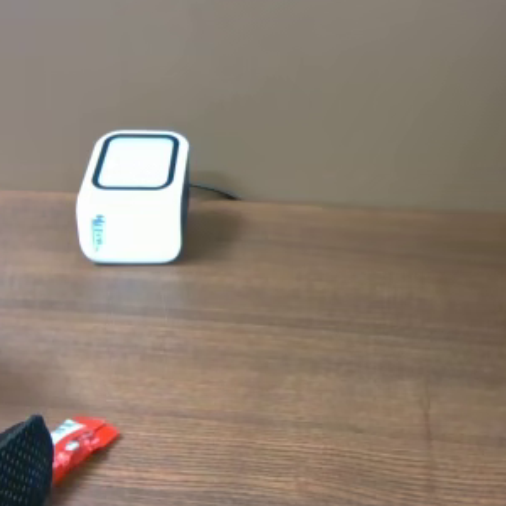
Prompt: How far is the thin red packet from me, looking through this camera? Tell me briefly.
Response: The depth is 30.6 centimetres.

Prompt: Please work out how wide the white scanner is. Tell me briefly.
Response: roughly 9.5 centimetres

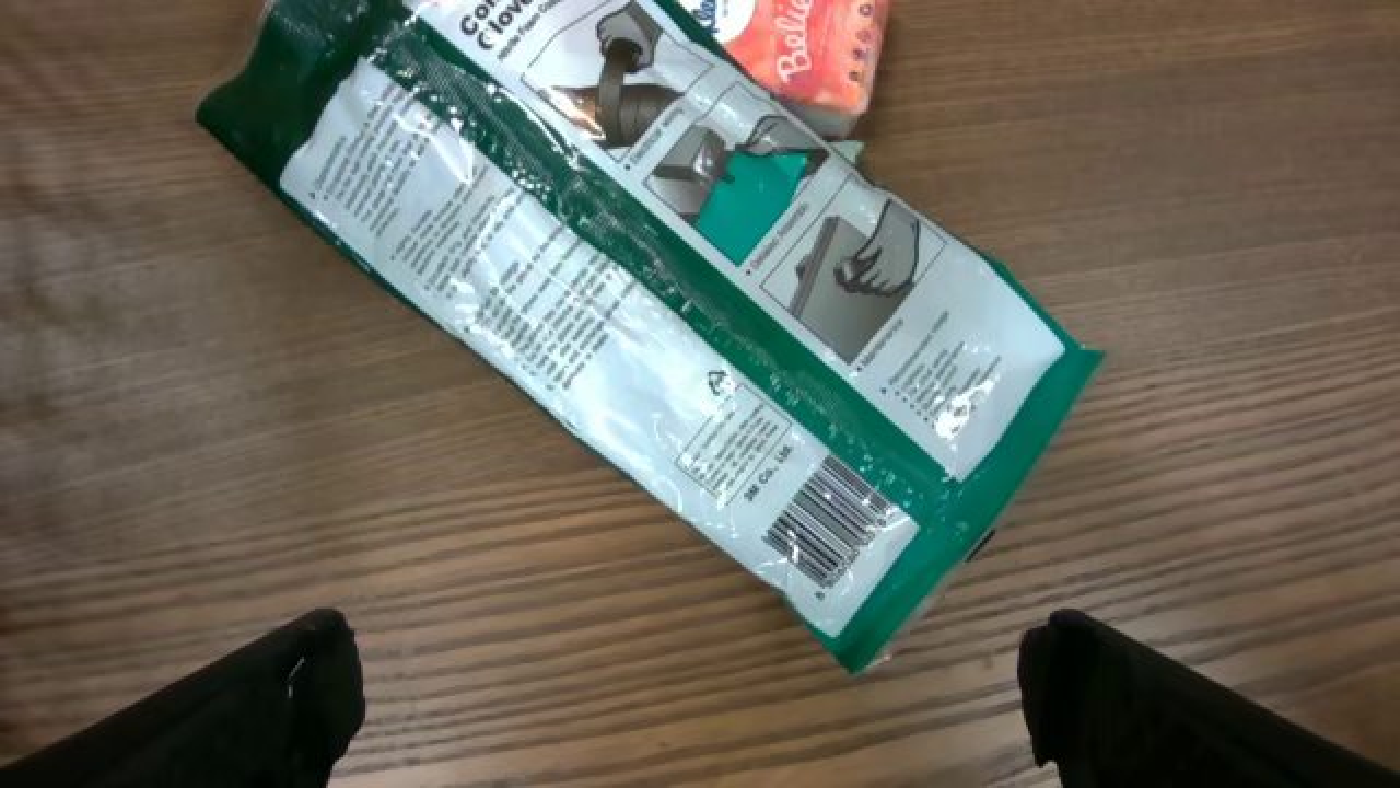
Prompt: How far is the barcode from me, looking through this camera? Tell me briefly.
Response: The depth is 23.2 centimetres.

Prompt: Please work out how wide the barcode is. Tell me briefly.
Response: roughly 3.6 centimetres

